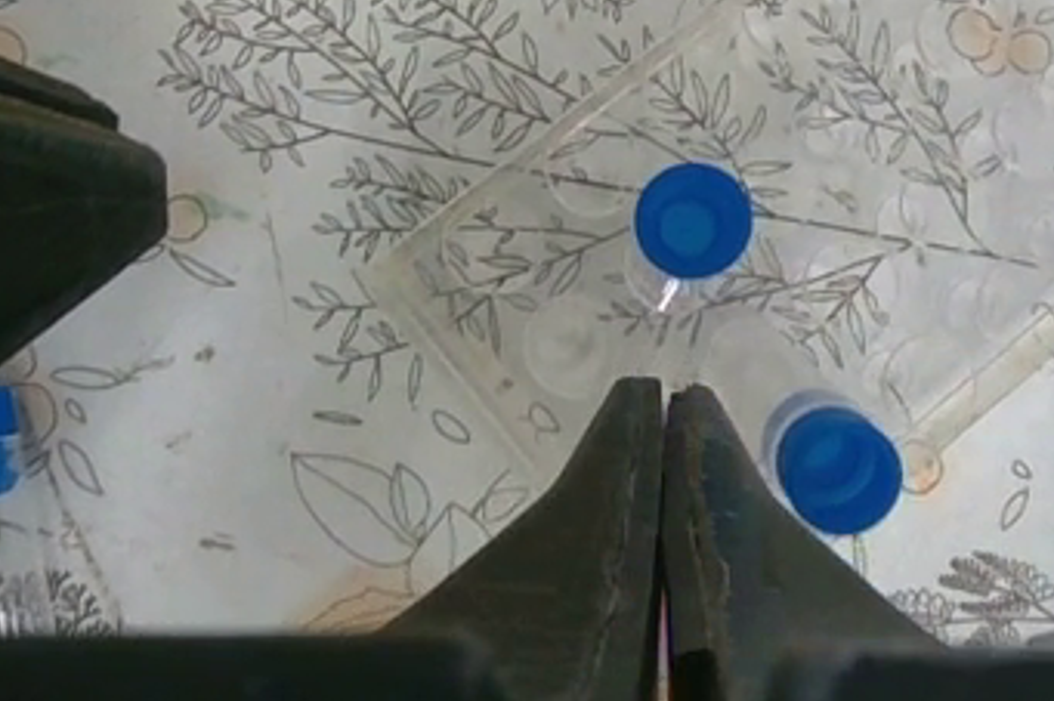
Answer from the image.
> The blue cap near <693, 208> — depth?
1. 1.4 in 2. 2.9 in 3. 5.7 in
3
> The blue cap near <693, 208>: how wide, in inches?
0.5 in.
